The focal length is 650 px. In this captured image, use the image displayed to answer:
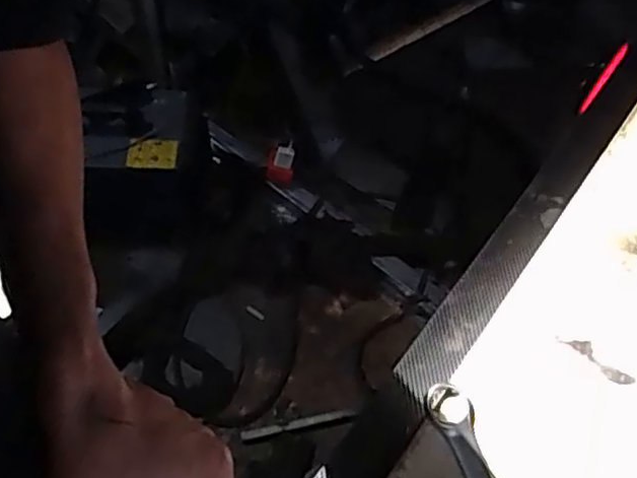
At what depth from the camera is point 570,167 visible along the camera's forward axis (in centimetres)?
79.3

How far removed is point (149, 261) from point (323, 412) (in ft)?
1.672

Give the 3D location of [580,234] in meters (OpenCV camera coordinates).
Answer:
(0.289, -0.007, 0.719)

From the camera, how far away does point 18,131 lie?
0.345 m

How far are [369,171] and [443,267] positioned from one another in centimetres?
31.3

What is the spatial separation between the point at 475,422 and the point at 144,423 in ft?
1.207

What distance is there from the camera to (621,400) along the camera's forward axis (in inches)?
24.97

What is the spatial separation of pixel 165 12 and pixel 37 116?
1.193 metres

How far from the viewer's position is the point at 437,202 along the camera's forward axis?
1.636 m

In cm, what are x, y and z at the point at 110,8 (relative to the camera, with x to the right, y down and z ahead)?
(-49.2, -54.5, 149.4)

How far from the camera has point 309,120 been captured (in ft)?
5.419

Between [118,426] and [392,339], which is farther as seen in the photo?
[392,339]

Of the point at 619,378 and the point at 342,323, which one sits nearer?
the point at 619,378

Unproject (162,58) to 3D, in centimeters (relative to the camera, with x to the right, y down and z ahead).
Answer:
(-36.8, -42.9, 151.0)

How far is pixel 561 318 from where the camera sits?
2.181 feet

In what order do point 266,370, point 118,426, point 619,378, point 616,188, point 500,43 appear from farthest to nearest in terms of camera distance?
1. point 500,43
2. point 266,370
3. point 616,188
4. point 619,378
5. point 118,426

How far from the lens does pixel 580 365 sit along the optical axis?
0.645 metres

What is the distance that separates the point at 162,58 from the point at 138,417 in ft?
4.281

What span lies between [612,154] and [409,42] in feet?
4.013

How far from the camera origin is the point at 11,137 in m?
0.345

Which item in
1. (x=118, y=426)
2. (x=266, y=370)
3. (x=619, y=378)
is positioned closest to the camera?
(x=118, y=426)

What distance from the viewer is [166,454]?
0.344 meters

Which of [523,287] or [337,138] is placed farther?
[337,138]
